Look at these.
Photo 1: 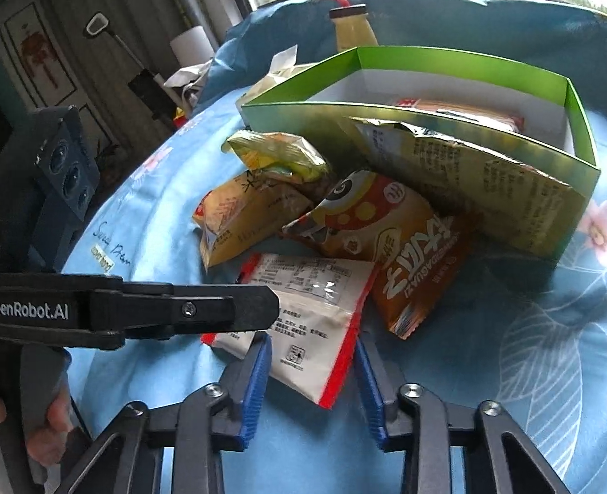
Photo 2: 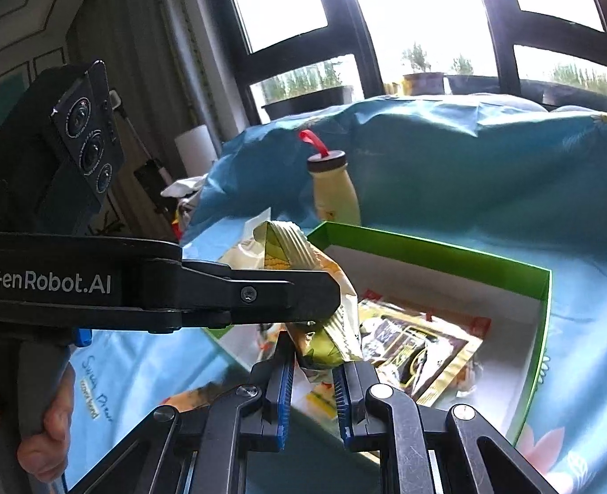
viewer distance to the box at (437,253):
25 cm
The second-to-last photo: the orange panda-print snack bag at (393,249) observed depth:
12 cm
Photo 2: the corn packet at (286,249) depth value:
12 cm
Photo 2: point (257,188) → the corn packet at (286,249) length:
58 cm
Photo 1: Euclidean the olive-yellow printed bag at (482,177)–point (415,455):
10 cm
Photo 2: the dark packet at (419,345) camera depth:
17 cm
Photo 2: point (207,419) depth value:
6 cm
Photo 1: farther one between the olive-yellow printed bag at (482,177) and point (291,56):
Point (291,56)
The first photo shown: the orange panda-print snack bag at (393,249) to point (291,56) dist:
37 cm
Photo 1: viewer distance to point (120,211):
34 cm
